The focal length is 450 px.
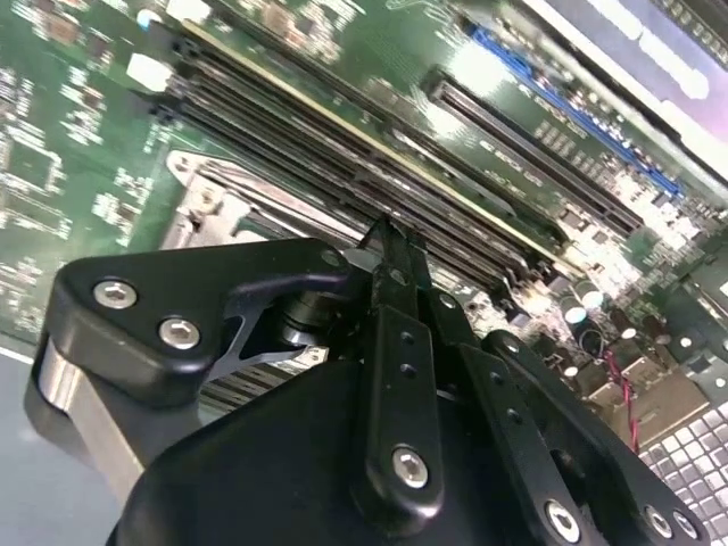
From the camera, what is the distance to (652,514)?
7.9 centimetres

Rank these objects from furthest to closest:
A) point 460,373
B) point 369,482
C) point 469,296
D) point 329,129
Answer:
point 469,296
point 329,129
point 460,373
point 369,482

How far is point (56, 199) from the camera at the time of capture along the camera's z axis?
16.5 cm

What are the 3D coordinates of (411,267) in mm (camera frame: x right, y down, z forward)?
(15, -1, 137)

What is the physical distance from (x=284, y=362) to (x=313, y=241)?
0.352ft

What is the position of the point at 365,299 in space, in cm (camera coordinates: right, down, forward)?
(0.1, 0.8, 11.9)

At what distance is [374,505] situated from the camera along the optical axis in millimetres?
60

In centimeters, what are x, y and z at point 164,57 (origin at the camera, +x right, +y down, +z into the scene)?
(-5.6, -6.0, 12.6)

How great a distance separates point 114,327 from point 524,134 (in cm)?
12.8

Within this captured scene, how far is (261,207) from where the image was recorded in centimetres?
16.2

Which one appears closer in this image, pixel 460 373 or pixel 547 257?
pixel 460 373

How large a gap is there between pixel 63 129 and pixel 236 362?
4.39 inches

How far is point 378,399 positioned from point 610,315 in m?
0.157

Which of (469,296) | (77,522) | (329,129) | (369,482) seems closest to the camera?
(369,482)

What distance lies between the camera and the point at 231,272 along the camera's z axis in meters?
0.092

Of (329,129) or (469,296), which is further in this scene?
(469,296)

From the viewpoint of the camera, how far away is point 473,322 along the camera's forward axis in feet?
0.645

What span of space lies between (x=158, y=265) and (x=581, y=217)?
148 mm

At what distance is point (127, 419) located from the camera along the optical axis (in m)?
0.067

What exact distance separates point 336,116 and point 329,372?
9.2 centimetres

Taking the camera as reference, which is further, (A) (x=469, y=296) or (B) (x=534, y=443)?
(A) (x=469, y=296)

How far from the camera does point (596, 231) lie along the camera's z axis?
171 millimetres

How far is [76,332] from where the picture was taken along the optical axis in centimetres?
6.8
